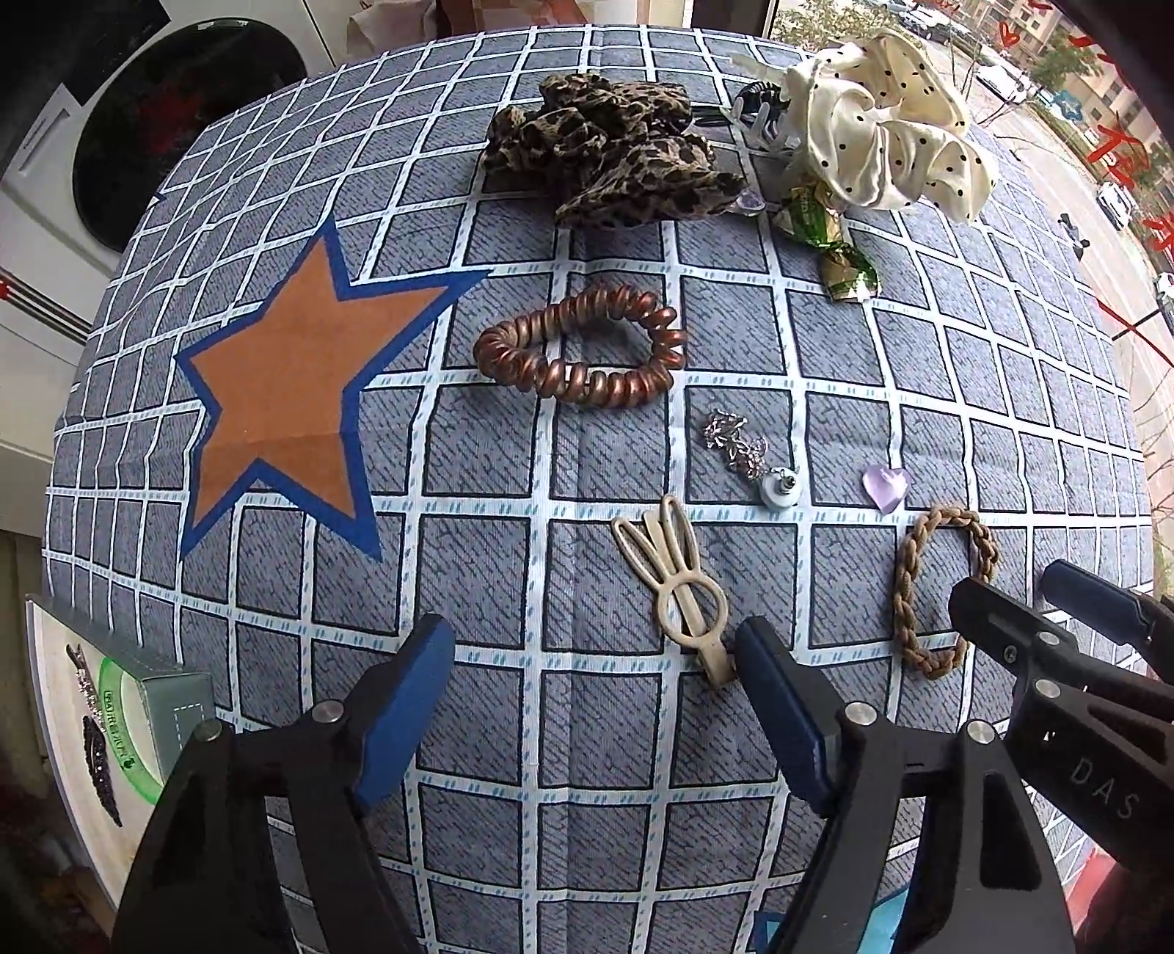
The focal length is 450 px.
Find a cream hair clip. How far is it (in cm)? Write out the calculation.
Position in the image: (679, 588)
Endpoints: (653, 610), (714, 580)
Size in the image = √((714 - 653)² + (610 - 580)²) = 68 px
Actual size ≈ 1.9 cm
Depth = focal length × actual size / size in the image = 450 × 1.9 / 68 = 12.6 cm
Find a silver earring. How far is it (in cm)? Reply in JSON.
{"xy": [749, 456], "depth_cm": 12.9}
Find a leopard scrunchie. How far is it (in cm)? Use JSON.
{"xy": [617, 162], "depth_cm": 11.5}
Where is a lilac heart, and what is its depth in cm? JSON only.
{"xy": [886, 489], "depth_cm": 12.7}
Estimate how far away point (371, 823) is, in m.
0.114
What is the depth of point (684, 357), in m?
0.138
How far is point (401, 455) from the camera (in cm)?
13.4
